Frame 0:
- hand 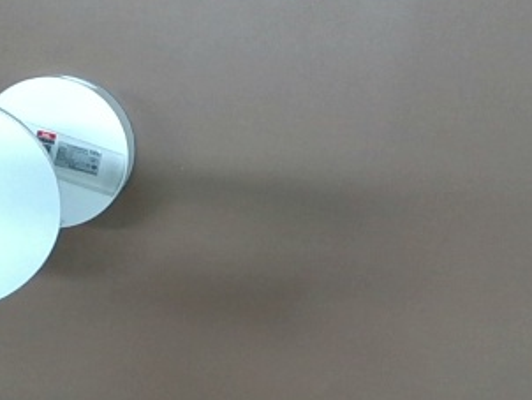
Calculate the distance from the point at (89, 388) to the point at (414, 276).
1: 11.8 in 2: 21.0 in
1: 11.8 in
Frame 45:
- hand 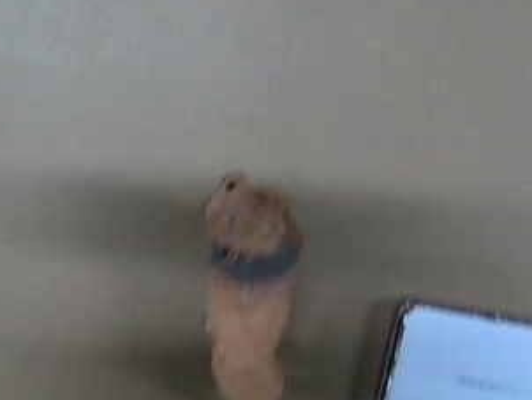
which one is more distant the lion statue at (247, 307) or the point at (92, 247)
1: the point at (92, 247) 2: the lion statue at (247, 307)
1: the point at (92, 247)
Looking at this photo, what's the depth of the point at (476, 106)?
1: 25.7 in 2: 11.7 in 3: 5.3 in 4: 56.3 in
2: 11.7 in
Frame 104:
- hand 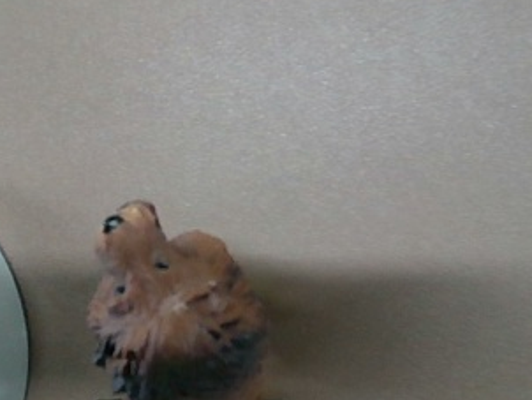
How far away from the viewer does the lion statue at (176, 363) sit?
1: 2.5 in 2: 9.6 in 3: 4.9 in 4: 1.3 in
3: 4.9 in
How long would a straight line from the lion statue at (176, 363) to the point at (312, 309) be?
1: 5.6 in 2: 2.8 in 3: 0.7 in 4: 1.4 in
2: 2.8 in
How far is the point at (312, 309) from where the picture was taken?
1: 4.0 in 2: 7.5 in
2: 7.5 in
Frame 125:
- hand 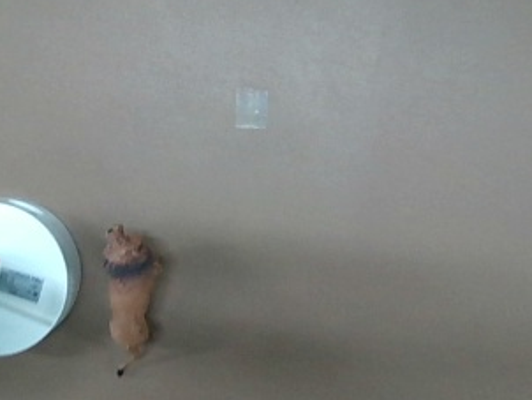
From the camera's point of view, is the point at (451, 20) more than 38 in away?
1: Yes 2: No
2: No
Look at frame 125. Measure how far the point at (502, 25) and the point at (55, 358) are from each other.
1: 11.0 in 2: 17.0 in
2: 17.0 in
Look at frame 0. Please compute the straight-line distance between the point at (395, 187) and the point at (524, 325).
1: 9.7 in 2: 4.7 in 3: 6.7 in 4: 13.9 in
3: 6.7 in
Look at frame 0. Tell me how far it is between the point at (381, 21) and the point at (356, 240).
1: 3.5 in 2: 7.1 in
2: 7.1 in
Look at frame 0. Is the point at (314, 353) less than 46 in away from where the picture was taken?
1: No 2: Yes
2: Yes
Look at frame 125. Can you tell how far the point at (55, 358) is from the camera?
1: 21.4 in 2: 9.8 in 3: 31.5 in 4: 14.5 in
1: 21.4 in
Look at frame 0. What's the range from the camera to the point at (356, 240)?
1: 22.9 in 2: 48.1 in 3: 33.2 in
1: 22.9 in
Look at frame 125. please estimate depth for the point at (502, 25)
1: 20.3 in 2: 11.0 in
1: 20.3 in
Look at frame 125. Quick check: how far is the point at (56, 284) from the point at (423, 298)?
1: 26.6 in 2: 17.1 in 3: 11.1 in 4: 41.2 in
3: 11.1 in
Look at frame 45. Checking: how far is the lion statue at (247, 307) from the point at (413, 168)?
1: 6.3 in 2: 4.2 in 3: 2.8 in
2: 4.2 in
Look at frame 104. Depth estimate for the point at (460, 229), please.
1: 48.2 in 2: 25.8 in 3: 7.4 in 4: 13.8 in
3: 7.4 in
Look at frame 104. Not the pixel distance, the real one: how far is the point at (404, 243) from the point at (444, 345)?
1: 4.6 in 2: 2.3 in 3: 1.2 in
3: 1.2 in
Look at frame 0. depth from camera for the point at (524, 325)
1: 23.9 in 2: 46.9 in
1: 23.9 in
